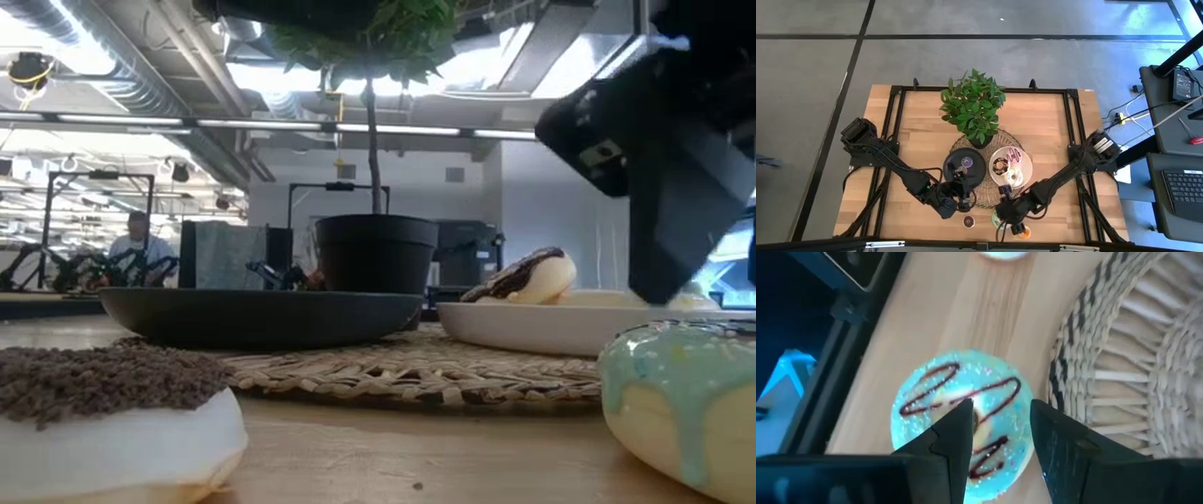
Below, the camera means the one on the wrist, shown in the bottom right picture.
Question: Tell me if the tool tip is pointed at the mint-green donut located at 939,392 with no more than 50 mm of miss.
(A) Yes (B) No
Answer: (A) Yes

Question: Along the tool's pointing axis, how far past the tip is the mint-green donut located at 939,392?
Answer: 0.6 in

